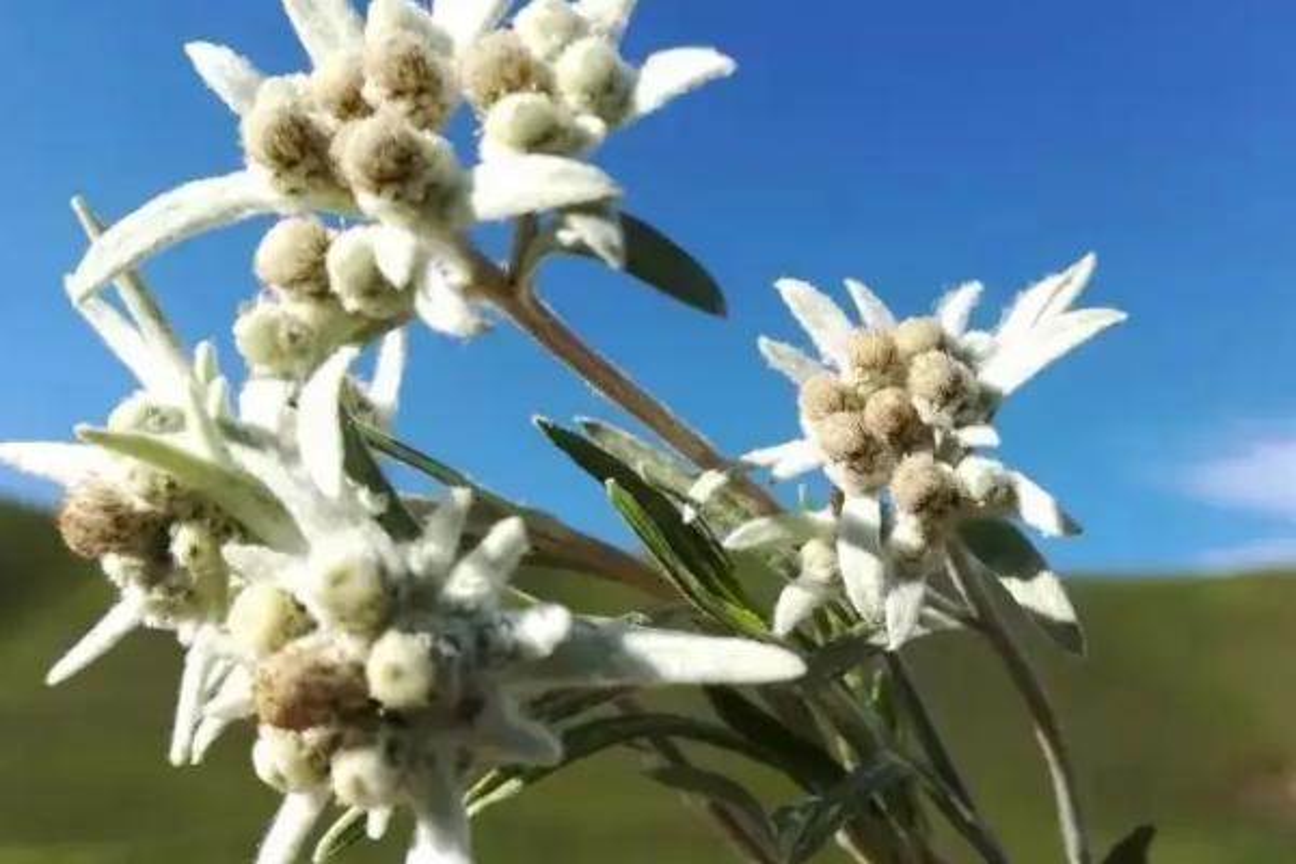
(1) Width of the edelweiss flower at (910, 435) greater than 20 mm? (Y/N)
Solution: Y
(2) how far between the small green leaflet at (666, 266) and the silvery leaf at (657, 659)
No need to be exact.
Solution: Roughly 47 mm.
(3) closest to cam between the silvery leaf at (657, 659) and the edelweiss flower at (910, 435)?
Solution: Should be the silvery leaf.
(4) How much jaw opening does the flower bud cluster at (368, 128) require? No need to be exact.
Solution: 21 mm
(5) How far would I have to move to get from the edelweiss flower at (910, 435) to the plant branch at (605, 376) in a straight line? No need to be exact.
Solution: ~36 mm
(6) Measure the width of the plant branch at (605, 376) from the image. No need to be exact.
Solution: Looks like 3 mm.
